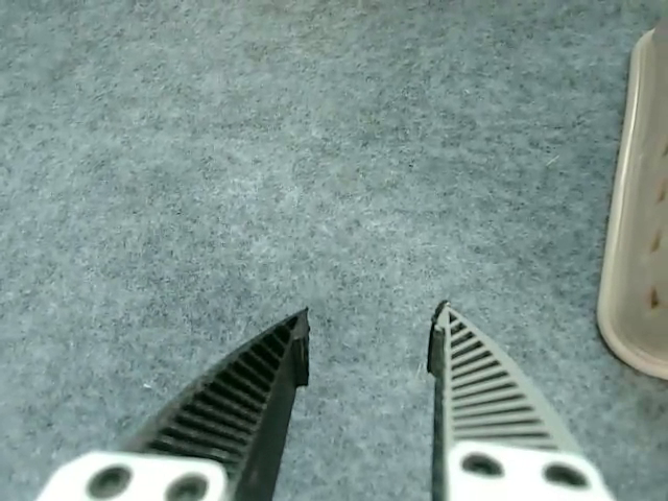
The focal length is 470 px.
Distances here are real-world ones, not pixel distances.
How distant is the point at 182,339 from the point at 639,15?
231 mm

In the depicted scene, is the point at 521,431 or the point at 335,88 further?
the point at 335,88

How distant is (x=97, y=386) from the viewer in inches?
7.19

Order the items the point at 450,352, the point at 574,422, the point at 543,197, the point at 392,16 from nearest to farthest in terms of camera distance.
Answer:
1. the point at 450,352
2. the point at 574,422
3. the point at 543,197
4. the point at 392,16

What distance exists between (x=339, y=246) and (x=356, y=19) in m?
0.119

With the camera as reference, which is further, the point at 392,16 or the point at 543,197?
the point at 392,16

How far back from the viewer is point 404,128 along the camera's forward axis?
0.653 ft

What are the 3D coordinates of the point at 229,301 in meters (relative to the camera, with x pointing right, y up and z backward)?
(-0.041, -0.020, -0.185)

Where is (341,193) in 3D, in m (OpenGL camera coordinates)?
(0.004, 0.023, -0.193)

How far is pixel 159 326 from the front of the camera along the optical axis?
0.614 ft

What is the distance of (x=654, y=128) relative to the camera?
0.161 meters

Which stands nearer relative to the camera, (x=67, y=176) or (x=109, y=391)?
(x=109, y=391)

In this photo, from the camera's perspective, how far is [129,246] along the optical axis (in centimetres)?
20.4

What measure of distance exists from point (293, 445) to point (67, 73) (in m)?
0.229

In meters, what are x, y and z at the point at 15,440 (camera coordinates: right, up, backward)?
(-0.122, -0.073, -0.181)

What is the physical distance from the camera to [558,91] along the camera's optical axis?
19.2 cm

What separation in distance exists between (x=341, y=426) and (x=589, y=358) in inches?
3.28

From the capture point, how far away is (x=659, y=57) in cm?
17.1

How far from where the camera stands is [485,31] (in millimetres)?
210

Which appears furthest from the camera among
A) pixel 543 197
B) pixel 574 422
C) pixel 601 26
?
pixel 601 26

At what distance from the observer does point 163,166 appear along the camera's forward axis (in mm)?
217

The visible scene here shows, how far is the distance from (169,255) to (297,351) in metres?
0.102

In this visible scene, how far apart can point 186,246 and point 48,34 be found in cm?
17.6
